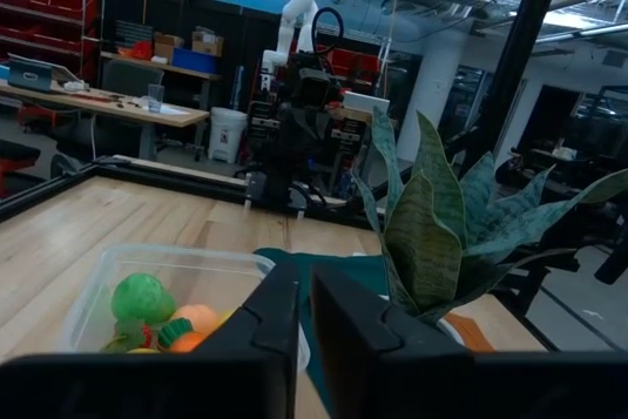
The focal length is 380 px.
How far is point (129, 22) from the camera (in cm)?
444.3
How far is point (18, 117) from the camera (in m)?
3.822
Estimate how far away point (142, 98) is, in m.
2.696
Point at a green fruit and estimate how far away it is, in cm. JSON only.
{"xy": [143, 301], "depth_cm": 33.8}
